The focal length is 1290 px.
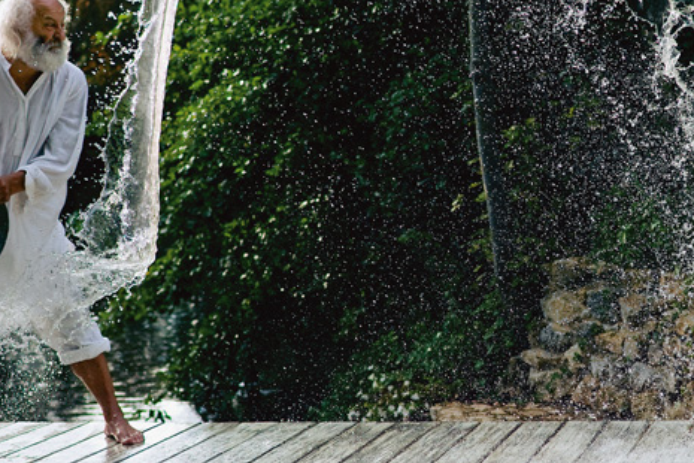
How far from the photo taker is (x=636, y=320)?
22.2 feet

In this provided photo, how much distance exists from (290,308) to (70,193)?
1016 centimetres

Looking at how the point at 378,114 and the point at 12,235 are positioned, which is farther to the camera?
the point at 378,114

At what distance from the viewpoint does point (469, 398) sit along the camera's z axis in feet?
23.5

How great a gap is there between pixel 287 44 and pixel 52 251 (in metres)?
3.89

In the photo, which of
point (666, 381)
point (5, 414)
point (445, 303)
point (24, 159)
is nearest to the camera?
point (24, 159)

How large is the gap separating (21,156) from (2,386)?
7283 mm

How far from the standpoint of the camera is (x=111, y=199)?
16.4 feet

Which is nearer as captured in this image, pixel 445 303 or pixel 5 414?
pixel 445 303

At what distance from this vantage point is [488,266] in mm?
7691

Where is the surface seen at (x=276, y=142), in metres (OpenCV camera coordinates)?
(-0.44, -0.56, 8.38)

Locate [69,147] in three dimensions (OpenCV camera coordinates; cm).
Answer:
(-94, -29, 462)

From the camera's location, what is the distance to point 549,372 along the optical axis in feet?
22.7

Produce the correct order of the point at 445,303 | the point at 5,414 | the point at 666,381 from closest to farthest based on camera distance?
the point at 666,381
the point at 445,303
the point at 5,414

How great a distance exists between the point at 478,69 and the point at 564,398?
2028 millimetres

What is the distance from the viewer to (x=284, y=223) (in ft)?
27.2

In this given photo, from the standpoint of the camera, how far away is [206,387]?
898 centimetres

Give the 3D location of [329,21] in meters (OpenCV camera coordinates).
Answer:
(-0.10, -1.32, 8.27)

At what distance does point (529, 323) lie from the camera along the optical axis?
7332 millimetres

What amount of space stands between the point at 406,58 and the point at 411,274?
136 centimetres

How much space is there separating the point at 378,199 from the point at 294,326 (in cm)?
117

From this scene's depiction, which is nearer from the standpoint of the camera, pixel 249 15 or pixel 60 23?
pixel 60 23

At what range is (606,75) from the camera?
7.67 metres
